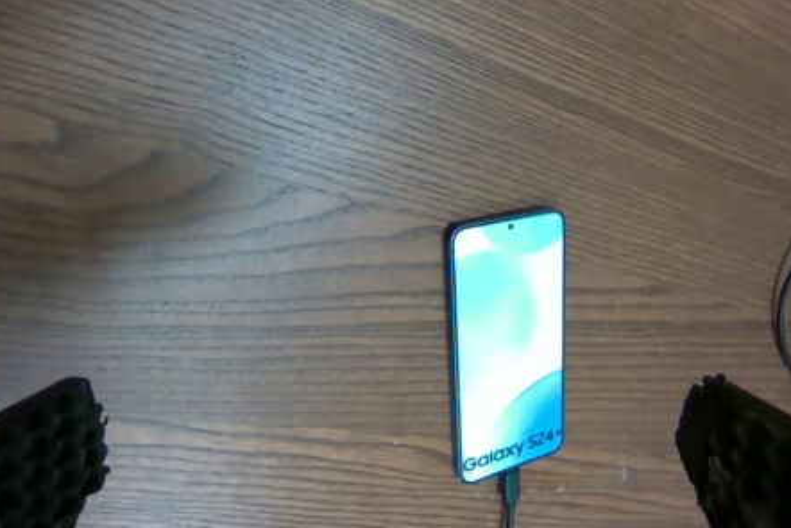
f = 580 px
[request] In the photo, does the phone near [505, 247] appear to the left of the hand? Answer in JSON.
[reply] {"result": false}
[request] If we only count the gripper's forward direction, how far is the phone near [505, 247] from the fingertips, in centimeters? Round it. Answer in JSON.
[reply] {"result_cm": 20}
